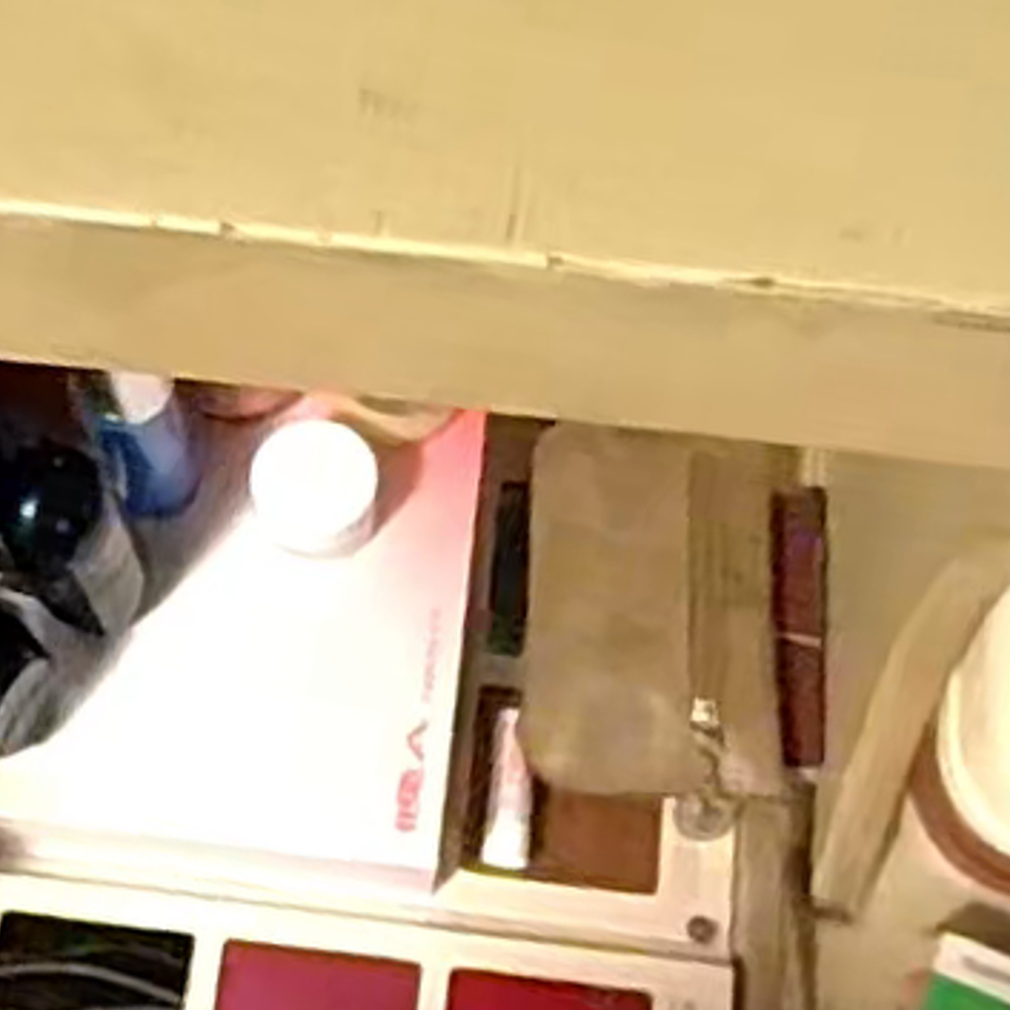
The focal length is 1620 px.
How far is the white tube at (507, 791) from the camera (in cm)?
67.3
